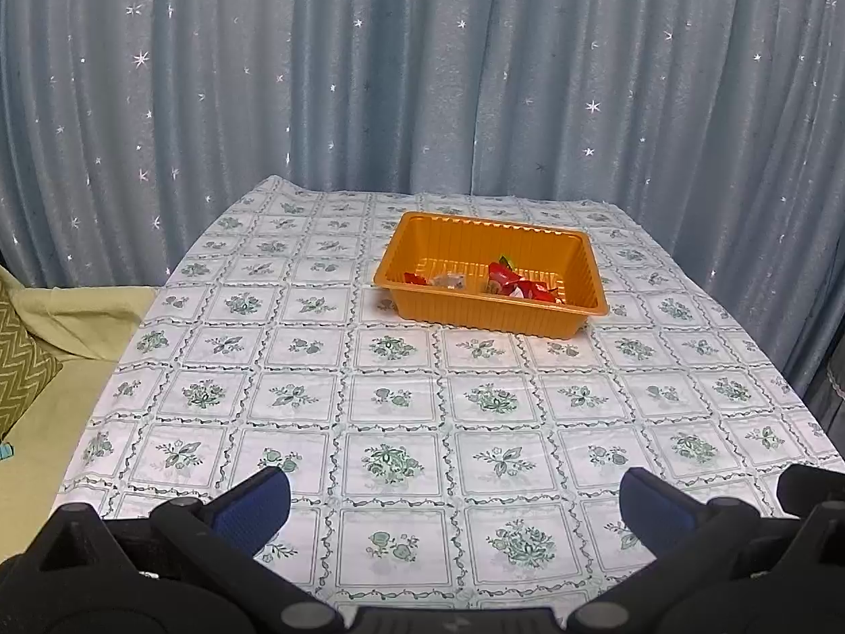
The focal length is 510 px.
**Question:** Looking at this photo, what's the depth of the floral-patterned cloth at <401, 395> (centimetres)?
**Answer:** 51.1

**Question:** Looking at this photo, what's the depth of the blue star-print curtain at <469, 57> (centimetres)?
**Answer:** 86.2

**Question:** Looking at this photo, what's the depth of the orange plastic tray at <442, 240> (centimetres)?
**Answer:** 73.1

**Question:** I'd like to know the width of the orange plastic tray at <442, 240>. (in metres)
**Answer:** 0.274

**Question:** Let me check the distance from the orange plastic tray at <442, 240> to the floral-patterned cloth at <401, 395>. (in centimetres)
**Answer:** 30.5

